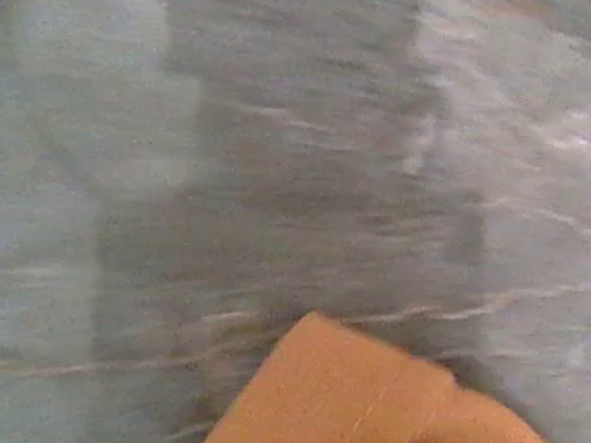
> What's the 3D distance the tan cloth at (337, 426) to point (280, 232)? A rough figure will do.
Close to 26 mm.
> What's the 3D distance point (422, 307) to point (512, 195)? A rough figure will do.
Close to 19 mm.
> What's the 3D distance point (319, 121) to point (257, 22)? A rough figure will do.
Close to 14 mm.
